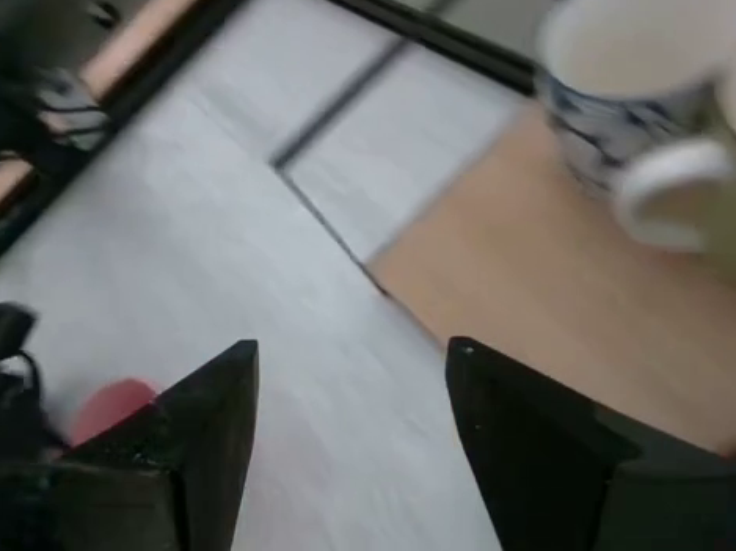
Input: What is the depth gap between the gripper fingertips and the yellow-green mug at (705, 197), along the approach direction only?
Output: To be level with the yellow-green mug at (705, 197), the gripper must still advance 11.7 centimetres.
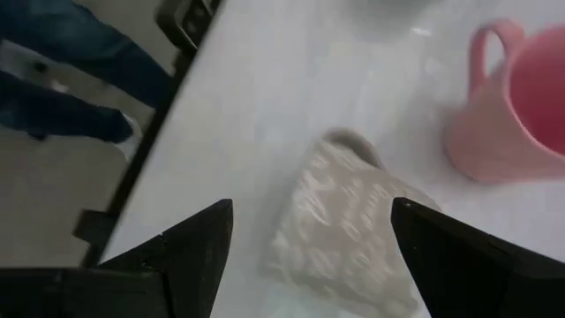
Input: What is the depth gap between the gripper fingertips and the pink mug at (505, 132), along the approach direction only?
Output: To be level with the pink mug at (505, 132), the gripper must still advance 6.6 centimetres.
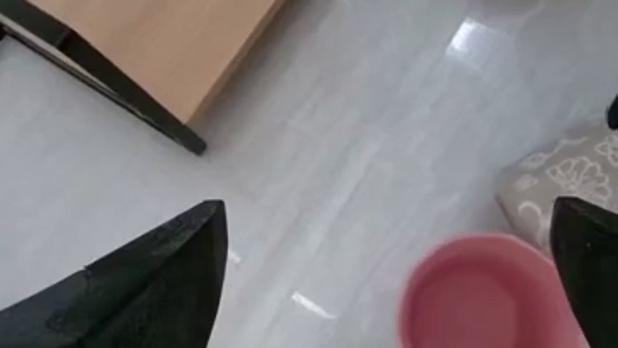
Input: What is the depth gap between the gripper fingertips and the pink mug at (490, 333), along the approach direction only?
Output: To be level with the pink mug at (490, 333), the gripper must still advance 16.5 centimetres.
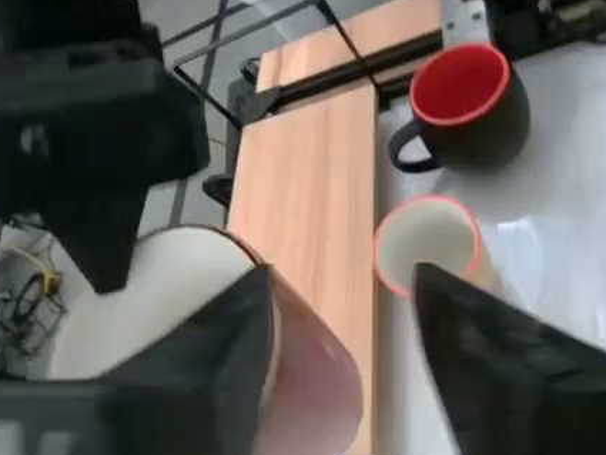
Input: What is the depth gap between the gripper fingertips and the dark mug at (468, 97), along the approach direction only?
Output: To be level with the dark mug at (468, 97), the gripper must still advance 34.7 centimetres.
